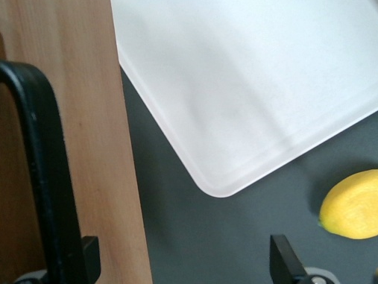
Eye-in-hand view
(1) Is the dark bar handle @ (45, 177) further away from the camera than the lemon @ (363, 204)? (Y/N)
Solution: N
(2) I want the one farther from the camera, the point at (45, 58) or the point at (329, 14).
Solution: The point at (329, 14) is farther.
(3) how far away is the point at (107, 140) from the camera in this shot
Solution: 0.188 m.
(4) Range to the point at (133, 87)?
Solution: About 0.383 m from the camera.
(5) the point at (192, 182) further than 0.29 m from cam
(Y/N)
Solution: Y
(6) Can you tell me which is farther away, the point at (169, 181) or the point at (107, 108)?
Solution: The point at (169, 181) is further.
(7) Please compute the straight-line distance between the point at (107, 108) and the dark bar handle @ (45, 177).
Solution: Looks like 0.097 m.
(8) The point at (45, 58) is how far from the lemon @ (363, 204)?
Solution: That's roughly 0.286 m.
